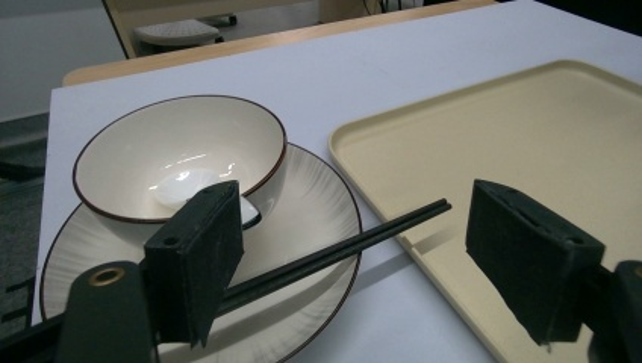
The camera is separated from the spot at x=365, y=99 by 363 mm.
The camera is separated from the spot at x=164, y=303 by 68 mm.
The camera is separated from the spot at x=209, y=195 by 88 mm.
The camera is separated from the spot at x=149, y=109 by 217 mm.
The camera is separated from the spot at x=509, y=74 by 387 mm.
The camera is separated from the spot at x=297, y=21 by 2019 mm.
